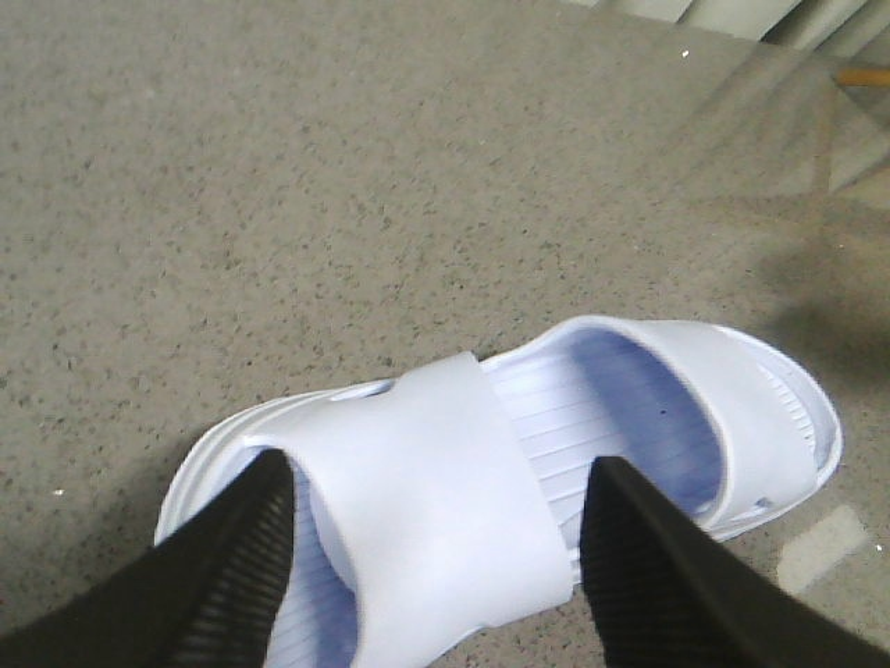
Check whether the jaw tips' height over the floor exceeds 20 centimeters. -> No
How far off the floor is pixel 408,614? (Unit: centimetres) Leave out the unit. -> 4.5
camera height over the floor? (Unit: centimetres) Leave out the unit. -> 24.9
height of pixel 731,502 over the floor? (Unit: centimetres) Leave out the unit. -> 8.9
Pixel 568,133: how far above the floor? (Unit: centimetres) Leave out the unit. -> 0.0
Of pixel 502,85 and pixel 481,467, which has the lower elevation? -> pixel 502,85
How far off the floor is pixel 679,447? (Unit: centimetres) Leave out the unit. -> 7.5
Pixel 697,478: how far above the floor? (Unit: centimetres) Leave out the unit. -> 8.0
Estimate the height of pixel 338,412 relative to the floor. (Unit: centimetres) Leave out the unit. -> 4.1
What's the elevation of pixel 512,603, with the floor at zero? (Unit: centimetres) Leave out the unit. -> 4.5
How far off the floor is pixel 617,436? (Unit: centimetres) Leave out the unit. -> 5.2
